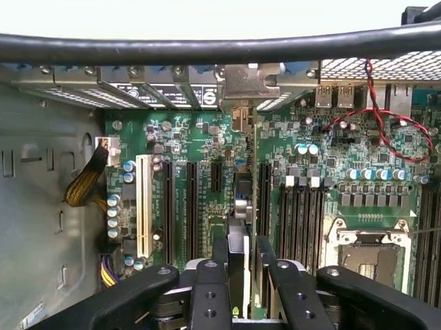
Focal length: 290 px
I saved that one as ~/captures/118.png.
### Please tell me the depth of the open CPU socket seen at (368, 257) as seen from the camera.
24.9 centimeters

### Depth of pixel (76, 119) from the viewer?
20.9 centimeters

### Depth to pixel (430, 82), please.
20.7 centimeters

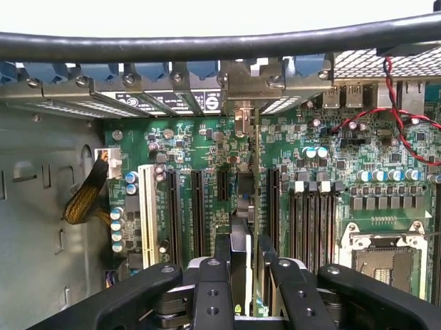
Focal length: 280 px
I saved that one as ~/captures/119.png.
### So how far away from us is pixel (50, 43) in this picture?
7.5 centimeters

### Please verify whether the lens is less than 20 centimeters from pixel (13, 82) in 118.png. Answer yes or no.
Yes

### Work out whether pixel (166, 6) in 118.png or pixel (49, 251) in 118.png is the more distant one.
Pixel (49, 251) in 118.png

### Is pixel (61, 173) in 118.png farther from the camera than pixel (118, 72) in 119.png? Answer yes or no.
Yes

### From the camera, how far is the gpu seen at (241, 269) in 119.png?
13.0 centimeters

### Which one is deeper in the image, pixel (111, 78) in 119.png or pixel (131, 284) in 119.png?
Pixel (111, 78) in 119.png

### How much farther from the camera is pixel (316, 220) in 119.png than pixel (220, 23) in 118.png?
14.2 centimeters

